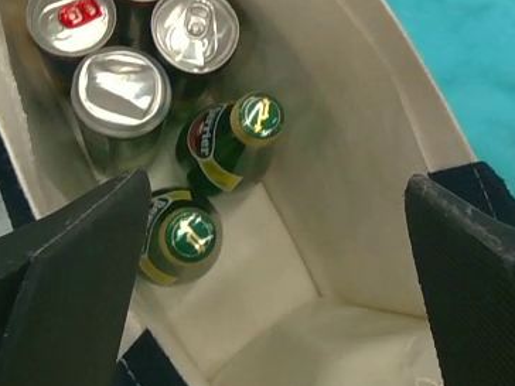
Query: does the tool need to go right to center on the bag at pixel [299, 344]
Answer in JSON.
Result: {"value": true}
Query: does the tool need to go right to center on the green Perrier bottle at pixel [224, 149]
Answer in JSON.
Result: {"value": false}
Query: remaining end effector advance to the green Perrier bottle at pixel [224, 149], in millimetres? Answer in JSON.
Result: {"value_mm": 116}
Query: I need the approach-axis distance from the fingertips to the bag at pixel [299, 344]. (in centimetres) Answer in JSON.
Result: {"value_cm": 2.6}
